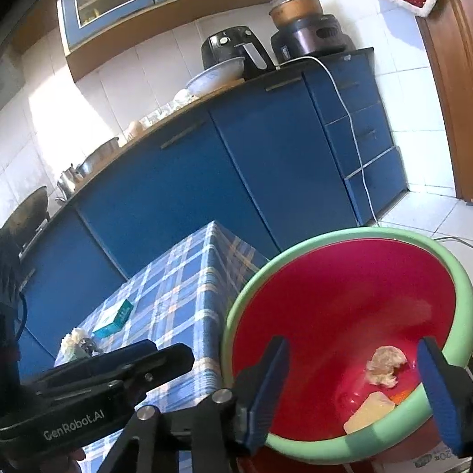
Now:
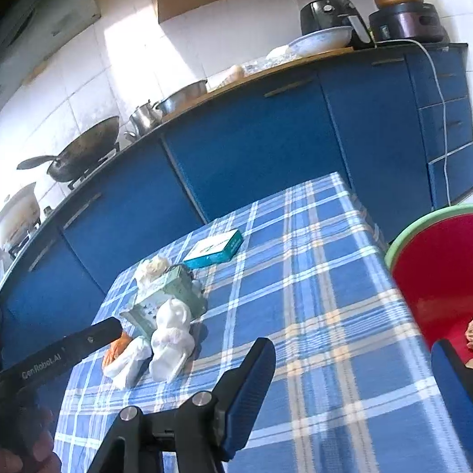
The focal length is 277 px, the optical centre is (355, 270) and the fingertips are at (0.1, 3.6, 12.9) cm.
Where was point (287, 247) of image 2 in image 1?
[154, 315]
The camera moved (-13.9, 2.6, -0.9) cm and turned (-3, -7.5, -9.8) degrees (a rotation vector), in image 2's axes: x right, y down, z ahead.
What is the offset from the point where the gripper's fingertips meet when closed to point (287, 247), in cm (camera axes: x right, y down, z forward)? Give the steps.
Match in image 1: (154, 315)
Lens distortion: too large to triangulate
Depth by eye ≈ 32.0 cm
Right of the camera ≈ -8.0 cm
Down from the camera ≈ -2.7 cm
Offset = (right, down, depth) − fingertips = (-8.0, -2.7, 32.0) − (0.1, 3.6, 12.9) = (-8.1, -6.3, 19.1) cm
Between the fingers? no
